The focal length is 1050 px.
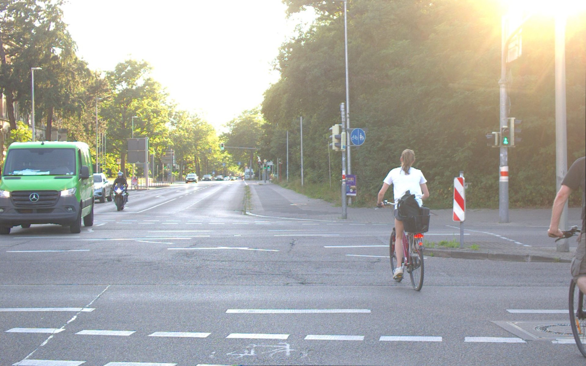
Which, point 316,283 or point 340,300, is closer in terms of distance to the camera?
point 340,300

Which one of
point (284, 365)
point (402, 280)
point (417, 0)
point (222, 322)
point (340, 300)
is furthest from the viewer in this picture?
point (417, 0)

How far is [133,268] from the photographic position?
53.4ft

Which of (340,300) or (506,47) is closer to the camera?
(340,300)

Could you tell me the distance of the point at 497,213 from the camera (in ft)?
118

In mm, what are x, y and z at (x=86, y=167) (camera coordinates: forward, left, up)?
(26225, 5130, 294)

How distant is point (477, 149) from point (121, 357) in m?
31.8

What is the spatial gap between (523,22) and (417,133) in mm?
10081

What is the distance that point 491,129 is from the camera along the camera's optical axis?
39050 millimetres

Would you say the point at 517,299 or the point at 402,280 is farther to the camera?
the point at 402,280

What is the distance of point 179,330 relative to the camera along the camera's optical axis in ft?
33.0

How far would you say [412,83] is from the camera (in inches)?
1812

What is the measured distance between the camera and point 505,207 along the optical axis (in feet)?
124

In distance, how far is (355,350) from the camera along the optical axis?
897 cm

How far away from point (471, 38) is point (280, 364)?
30424 millimetres

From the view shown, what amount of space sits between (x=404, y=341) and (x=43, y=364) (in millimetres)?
3171

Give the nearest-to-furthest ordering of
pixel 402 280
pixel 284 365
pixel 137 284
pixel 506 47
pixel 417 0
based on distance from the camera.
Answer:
pixel 284 365 → pixel 402 280 → pixel 137 284 → pixel 506 47 → pixel 417 0

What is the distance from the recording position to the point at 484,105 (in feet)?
128

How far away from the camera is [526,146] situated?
39.0m

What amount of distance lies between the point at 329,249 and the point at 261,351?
10.8 meters

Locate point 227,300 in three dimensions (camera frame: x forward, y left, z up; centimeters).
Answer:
(1237, 75, -143)

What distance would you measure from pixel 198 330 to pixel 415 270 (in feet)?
13.1

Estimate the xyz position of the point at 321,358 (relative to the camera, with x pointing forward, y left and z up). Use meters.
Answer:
(8.58, -0.25, -1.46)
